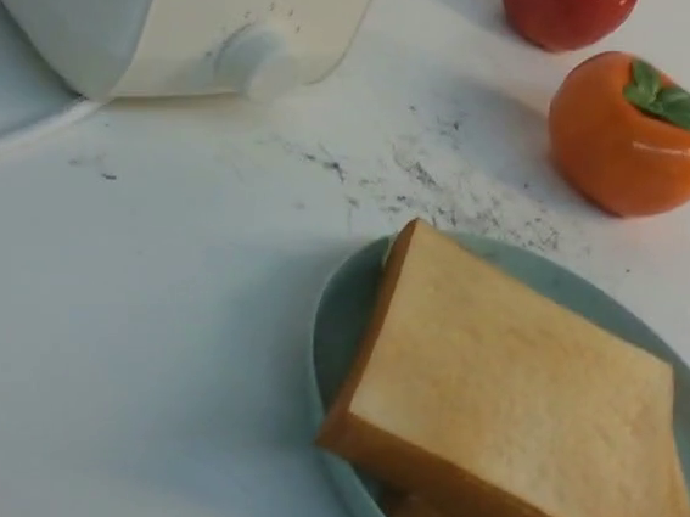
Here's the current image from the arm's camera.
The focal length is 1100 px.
the point at (549,228) camera distance (inches) = 20.1
camera-to-bread at (514,409) distance (inches) = 13.6
measured depth of the point at (144,292) (inches) = 13.9
the point at (394,330) distance from viewpoint (inches) = 13.4
depth gap the point at (371,155) vs the point at (237,391) (inches) = 5.5
the point at (108,39) observed depth (inches) = 15.2
